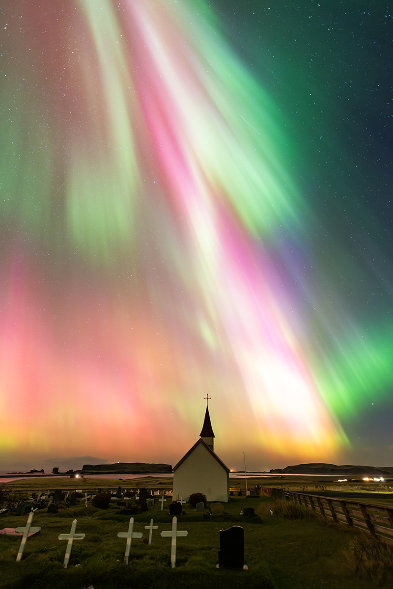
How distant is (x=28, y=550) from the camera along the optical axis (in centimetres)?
1286

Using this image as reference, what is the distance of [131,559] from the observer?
11852 millimetres

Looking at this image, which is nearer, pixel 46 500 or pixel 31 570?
pixel 31 570

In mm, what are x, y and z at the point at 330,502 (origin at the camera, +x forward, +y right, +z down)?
(16859, 6713, 10433)

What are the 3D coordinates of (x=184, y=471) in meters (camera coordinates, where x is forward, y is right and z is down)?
(38.00, -1.36, 20.07)

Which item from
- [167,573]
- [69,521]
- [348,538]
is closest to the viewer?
[167,573]

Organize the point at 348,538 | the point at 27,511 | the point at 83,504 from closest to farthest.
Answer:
1. the point at 348,538
2. the point at 27,511
3. the point at 83,504

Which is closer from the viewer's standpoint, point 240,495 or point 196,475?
point 196,475

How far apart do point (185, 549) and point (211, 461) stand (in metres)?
26.1

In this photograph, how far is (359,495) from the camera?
46219mm

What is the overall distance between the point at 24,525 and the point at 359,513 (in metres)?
19.0

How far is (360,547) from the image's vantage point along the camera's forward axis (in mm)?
10961

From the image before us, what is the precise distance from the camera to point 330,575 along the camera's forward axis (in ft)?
33.8

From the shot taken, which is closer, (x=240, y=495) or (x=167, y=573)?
(x=167, y=573)

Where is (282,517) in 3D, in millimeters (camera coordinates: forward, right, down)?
(22031, 5617, 14599)

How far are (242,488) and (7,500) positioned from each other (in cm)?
5034

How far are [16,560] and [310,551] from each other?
34.8 feet

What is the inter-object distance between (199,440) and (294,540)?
26128mm

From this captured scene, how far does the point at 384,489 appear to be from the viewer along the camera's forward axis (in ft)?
216

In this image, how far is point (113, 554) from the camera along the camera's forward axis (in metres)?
12.3

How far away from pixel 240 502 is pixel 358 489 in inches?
1631

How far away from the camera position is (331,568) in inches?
425

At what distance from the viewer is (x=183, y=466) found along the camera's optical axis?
38094 mm
